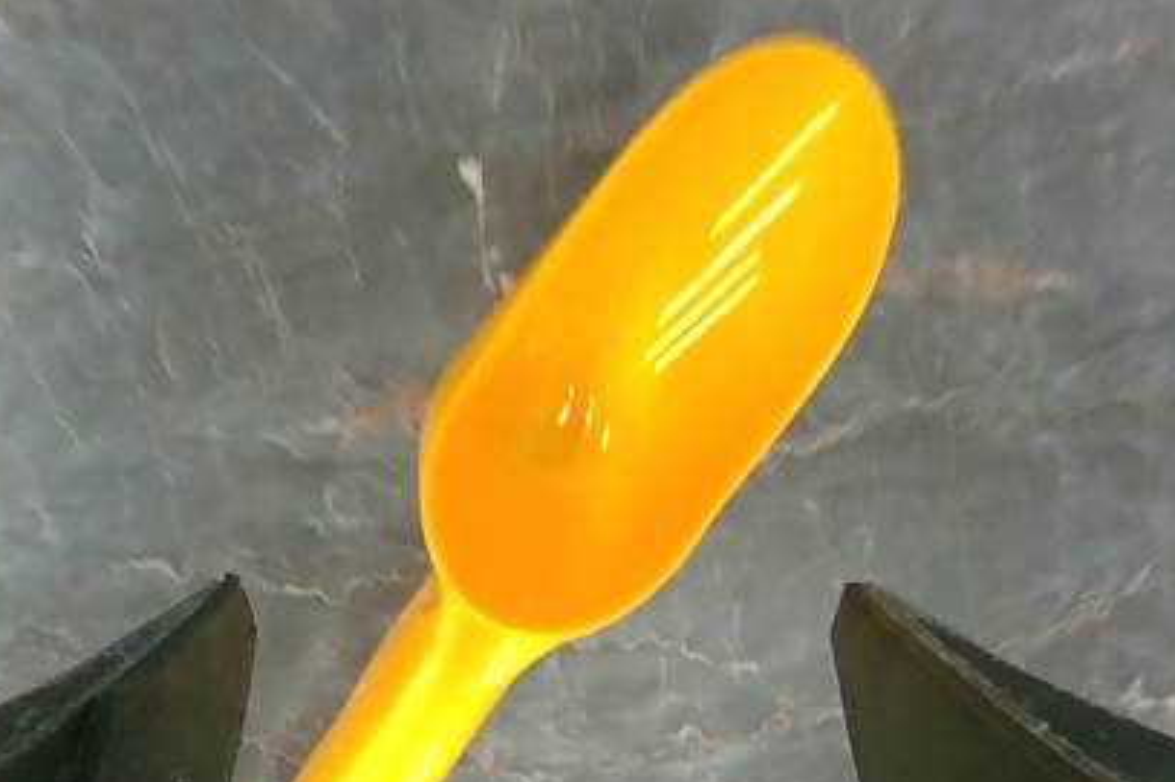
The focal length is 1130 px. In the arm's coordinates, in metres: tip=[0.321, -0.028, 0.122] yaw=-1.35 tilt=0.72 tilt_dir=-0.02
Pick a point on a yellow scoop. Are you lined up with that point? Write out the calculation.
Yellow scoop: pixel (599, 422)
Going straight down, the gripper lands at: (478, 513)
Gap right in the image ≈ 0.024 m
Gap up in the image ≈ 0.015 m
Image right, in the arm's axes = (cos(yaw), sin(yaw)) = (cos(-1.35), sin(-1.35)) = (0.219, -0.976)
Image up, in the arm's axes = (-sin(yaw), cos(yaw)) = (0.976, 0.219)
Move = gap right * image right + gap up * image up = 0.024 * (0.219, -0.976) + 0.015 * (0.976, 0.219) = (0.020, -0.020) m
Goal = tip + move = (0.321, -0.028) + (0.020, -0.020) = (0.341, -0.048) m
Length of the move = sqrt(0.020^2 + (-0.020)^2) = 0.028 m
Lined up (within 0.02 m)? 0.028 >= 0.02, so no
